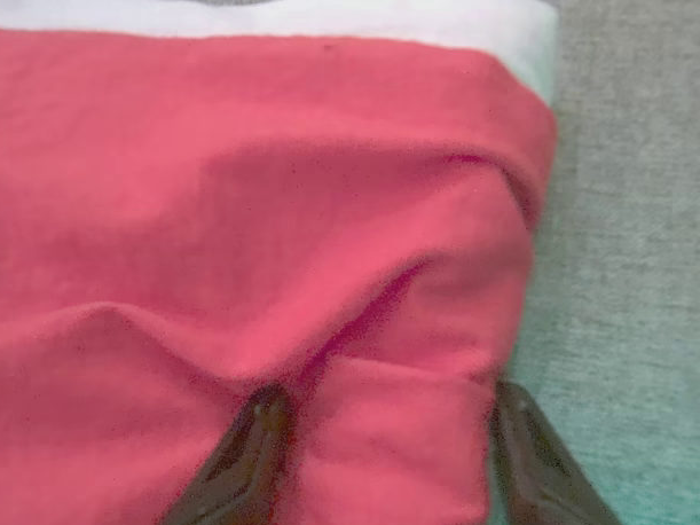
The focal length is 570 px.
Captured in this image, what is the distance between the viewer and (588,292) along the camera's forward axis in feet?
0.332

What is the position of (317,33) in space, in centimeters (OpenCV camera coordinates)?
(-0.7, -4.9, 13.3)

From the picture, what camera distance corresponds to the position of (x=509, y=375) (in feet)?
0.322

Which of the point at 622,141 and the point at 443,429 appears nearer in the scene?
the point at 443,429

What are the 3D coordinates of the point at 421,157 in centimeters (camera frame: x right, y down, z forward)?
(1.3, -1.8, 10.4)

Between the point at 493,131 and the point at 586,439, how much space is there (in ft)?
0.188

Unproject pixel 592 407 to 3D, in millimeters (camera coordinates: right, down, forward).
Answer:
(42, 24, 92)

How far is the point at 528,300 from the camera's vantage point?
10.4 centimetres

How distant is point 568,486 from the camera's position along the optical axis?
7.6 centimetres

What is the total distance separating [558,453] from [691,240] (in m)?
0.049

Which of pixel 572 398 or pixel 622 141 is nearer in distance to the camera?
pixel 572 398

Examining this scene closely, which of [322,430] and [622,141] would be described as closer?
[322,430]

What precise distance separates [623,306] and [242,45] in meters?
0.099

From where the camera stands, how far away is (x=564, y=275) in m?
0.104

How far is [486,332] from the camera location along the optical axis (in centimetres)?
9.4

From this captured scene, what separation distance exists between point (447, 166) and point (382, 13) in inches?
1.79

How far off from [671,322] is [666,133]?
40mm

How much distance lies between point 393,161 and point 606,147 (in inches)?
1.76

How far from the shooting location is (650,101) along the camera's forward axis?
118 mm

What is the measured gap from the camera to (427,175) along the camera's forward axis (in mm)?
104

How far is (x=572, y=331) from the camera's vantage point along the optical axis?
0.099m
